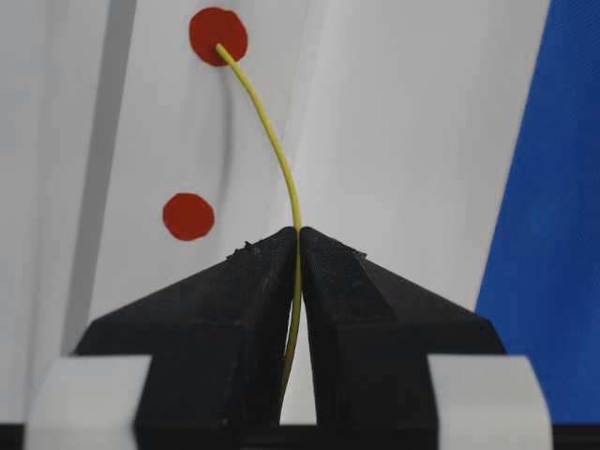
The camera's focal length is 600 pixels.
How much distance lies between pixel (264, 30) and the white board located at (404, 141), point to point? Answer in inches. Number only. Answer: 2.6
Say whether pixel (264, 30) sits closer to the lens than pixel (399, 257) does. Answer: yes
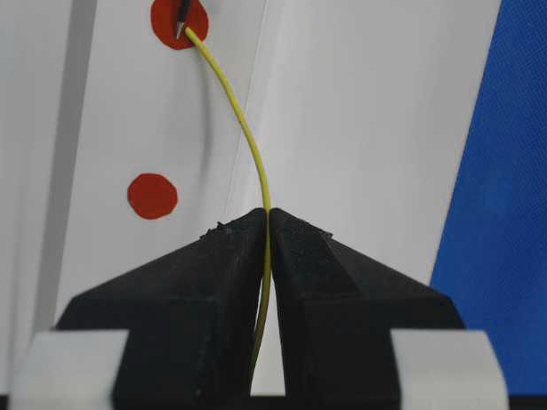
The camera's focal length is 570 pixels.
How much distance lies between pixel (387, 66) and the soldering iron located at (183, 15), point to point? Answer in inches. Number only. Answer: 3.1
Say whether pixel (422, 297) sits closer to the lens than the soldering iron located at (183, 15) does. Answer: yes
